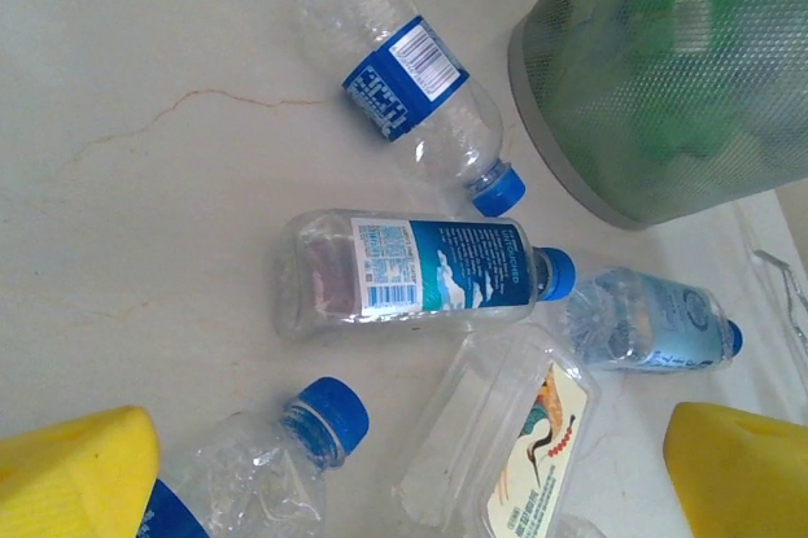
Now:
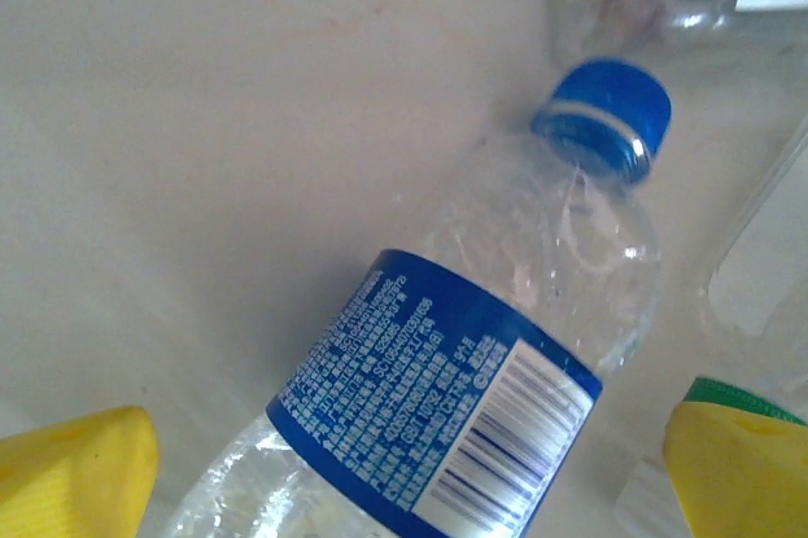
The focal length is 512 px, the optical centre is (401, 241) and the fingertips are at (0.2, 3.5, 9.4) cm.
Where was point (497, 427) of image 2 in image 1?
out of view
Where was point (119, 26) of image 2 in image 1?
out of view
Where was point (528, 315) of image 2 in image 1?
out of view
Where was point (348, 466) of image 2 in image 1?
out of view
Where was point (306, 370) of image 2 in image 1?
out of view
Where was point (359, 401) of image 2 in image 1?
out of view
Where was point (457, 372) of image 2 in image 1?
out of view
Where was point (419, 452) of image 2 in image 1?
out of view
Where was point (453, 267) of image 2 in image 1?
[180, 491]
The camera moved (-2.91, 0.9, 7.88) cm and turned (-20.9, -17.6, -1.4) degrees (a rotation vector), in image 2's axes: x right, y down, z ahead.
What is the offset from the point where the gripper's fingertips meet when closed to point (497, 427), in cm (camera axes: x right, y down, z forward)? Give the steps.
Match in image 1: out of view, so can't triangulate
Depth by eye ≈ 8.4 cm
Right of the camera = (x - centre x) × depth / focal length = (497 - 401) × 8.4 / 512 = 1.6 cm
Down from the camera = (y - centre y) × depth / focal length = (427 - 241) × 8.4 / 512 = 3.1 cm
Offset = (right, down, depth) - fingertips = (1.6, 3.1, 8.4) - (0.2, 3.5, 9.4) = (1.4, -0.4, -1.0) cm
Would closing now pinch that exact spot? yes
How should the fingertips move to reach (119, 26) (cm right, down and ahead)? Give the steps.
Match in image 1: out of view, so can't triangulate
Depth by eye ≈ 11.9 cm
Right of the camera = (x - centre x) × depth / focal length = (119 - 401) × 11.9 / 512 = -6.6 cm
Down from the camera = (y - centre y) × depth / focal length = (26 - 241) × 11.9 / 512 = -5.0 cm
Offset = (right, down, depth) - fingertips = (-6.6, -5.0, 11.9) - (0.2, 3.5, 9.4) = (-6.8, -8.5, 2.5) cm
Would closing now pinch that exact spot? no
